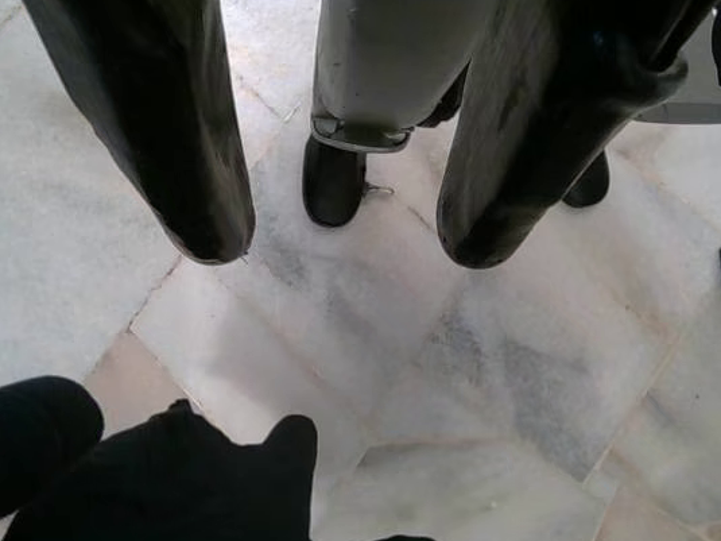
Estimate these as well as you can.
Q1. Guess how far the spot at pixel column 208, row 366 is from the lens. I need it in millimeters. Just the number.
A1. 609

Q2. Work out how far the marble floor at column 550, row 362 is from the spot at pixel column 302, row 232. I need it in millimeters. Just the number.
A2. 339

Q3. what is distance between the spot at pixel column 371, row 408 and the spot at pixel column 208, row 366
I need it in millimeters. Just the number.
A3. 197

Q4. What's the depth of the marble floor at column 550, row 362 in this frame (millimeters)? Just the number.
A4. 657

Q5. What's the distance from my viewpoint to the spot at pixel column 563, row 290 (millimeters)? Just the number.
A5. 663

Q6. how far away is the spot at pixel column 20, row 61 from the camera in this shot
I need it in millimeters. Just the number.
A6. 612

